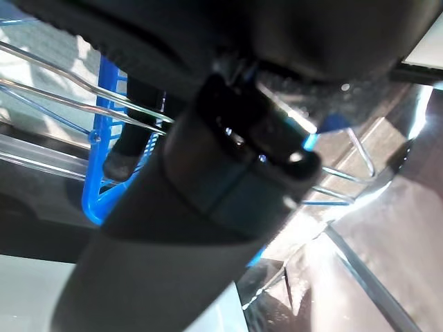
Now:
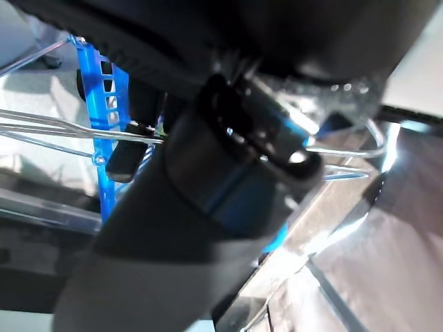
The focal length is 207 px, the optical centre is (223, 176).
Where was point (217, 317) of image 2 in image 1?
[238, 278]
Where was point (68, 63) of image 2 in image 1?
hidden
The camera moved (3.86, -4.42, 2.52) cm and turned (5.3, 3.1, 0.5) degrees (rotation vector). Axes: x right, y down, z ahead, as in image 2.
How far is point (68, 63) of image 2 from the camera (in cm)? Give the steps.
In image 1: hidden, so can't triangulate
Estimated depth ≈ 40.6 cm
